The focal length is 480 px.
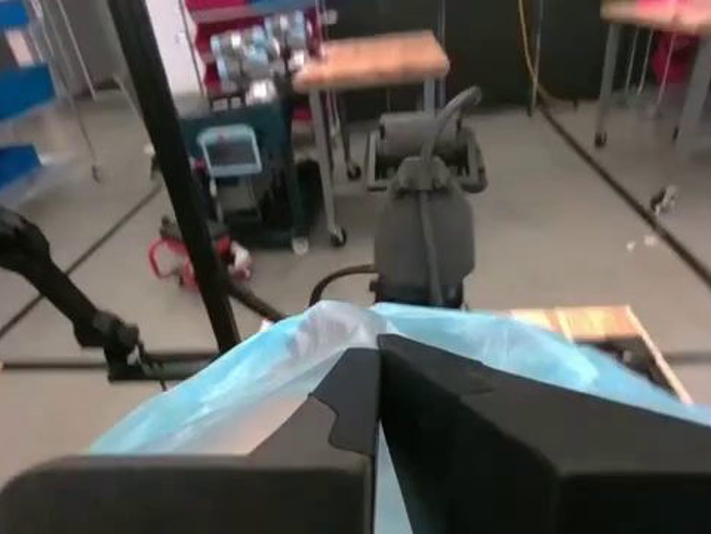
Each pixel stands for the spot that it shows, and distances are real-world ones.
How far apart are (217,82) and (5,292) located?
1.882 metres

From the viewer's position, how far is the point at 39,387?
2102 millimetres

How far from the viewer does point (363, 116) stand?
168.94 inches

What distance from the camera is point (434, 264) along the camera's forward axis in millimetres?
281

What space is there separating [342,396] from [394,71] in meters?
2.478

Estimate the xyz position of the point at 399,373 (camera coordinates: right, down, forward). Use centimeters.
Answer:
(0.8, 1.9, 8.7)

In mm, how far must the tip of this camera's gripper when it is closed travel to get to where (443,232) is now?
186

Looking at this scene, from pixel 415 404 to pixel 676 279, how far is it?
2707mm

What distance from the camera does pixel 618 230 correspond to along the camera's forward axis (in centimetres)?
276.3

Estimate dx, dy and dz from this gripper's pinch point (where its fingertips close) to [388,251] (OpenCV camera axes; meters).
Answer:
(0.015, -0.028, 0.179)

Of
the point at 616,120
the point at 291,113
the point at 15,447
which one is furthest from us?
the point at 616,120

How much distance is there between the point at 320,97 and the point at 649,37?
3173 mm

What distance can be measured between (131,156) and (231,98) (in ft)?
9.746

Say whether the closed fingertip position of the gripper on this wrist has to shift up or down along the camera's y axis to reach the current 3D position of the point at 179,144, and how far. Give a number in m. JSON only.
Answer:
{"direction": "up", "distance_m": 0.194}

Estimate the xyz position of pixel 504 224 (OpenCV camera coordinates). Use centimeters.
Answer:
(89.7, -25.6, 296.1)

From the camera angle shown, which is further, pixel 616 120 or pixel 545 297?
pixel 616 120

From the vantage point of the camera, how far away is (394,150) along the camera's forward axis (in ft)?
1.151

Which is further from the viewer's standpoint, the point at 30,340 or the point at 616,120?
the point at 616,120

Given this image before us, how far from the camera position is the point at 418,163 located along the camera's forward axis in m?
0.289

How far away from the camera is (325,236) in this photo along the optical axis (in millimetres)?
2997

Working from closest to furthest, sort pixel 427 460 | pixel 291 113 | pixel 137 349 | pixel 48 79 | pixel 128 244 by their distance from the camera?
pixel 427 460 → pixel 137 349 → pixel 291 113 → pixel 128 244 → pixel 48 79

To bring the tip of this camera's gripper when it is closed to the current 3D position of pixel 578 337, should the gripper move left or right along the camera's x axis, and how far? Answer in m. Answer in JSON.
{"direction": "right", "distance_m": 0.413}

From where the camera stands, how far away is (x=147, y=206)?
12.609 feet

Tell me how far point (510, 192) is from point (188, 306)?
2.239 meters

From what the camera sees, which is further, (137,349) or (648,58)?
(648,58)

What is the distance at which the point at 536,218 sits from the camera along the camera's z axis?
9.811 feet

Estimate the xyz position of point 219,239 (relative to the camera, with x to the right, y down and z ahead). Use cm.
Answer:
(-71.2, -14.3, 247.9)
